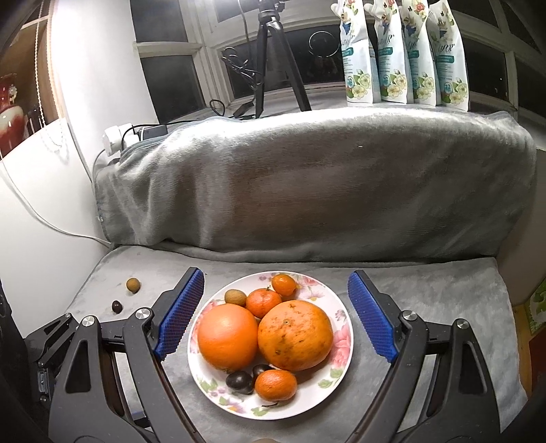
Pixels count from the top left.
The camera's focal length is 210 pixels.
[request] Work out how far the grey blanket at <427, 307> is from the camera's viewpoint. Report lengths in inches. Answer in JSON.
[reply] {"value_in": 7.2}
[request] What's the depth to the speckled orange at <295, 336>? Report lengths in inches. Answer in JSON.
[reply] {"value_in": 6.1}
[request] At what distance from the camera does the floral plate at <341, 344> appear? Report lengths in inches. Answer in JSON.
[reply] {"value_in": 6.6}
